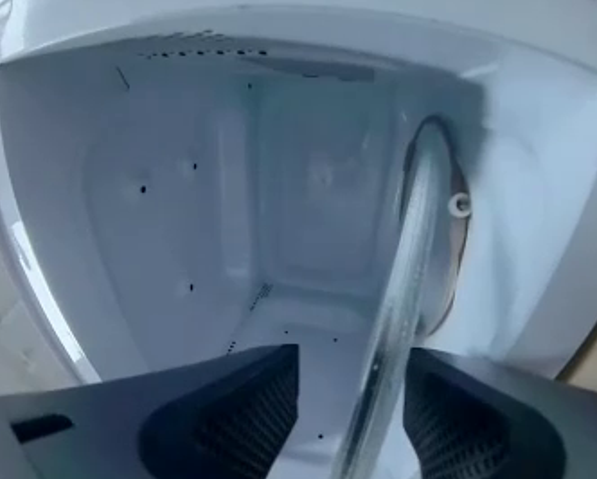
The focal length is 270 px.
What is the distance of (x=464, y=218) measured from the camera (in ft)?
0.385

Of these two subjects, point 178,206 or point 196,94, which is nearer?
point 196,94

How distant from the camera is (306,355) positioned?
0.332 meters

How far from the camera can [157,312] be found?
223 millimetres

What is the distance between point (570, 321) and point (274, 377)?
9.5 centimetres

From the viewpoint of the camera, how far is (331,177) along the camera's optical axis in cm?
31.9

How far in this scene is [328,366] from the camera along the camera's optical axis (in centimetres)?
31.3

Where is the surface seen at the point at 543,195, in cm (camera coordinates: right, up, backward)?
(6.8, 1.2, -5.6)

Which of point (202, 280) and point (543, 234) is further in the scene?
point (202, 280)

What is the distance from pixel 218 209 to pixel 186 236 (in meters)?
0.054

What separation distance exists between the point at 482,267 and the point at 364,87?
232mm

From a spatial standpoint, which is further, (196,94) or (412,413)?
(196,94)

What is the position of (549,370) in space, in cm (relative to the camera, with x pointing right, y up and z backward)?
(8.1, -4.6, -6.2)

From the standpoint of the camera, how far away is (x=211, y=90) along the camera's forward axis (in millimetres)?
222

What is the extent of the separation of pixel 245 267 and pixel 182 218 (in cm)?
13.8

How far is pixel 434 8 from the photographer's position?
3.4 cm

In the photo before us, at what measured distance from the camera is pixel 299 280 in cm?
39.8

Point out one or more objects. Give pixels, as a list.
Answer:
- plate [405, 272]
